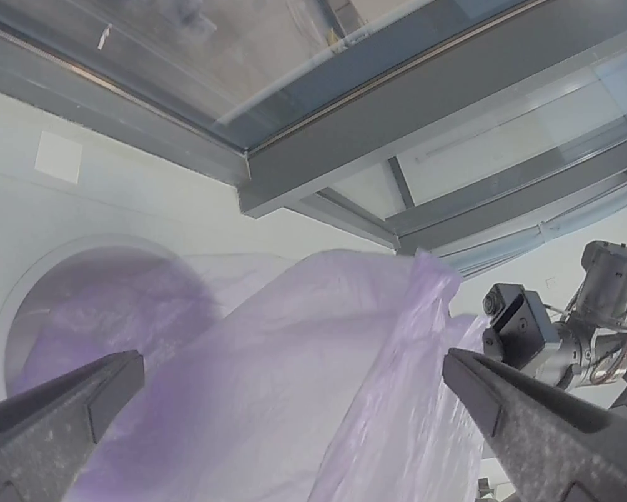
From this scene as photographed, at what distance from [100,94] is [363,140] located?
0.530 meters

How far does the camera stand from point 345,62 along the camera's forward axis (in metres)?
0.598

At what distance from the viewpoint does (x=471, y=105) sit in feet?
1.840

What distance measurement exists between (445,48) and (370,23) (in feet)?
0.619

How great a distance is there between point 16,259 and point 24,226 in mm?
53

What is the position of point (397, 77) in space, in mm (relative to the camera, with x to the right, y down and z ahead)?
(190, -369, 638)

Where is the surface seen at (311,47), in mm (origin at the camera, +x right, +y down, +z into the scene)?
(3, -384, 543)

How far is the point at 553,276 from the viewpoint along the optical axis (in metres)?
2.336

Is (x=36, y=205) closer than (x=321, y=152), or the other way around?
(x=36, y=205)

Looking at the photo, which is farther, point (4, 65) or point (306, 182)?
point (306, 182)

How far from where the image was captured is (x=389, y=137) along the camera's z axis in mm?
640

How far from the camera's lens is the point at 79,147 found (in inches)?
18.45

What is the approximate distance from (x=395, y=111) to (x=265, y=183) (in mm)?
347

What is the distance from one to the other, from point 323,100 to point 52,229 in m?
0.599

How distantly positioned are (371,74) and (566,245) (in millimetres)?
2531

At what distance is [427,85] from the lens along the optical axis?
0.606m

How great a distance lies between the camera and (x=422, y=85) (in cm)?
61.1

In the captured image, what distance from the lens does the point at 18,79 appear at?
33.4 cm

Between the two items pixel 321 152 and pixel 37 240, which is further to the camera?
pixel 321 152

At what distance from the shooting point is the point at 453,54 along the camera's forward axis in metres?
0.580

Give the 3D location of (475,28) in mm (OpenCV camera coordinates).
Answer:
(360, -457, 559)
